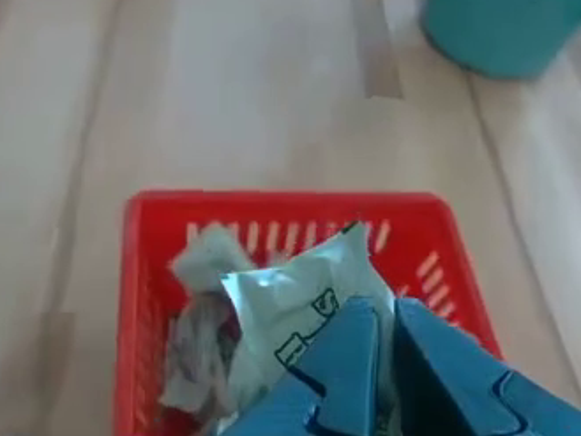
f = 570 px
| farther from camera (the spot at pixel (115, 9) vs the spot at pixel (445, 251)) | The spot at pixel (115, 9) |
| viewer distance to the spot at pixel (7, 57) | 30 cm |
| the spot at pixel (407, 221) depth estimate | 21 cm |
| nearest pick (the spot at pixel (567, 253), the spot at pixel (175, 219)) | The spot at pixel (175, 219) |
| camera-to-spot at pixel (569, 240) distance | 29 cm |
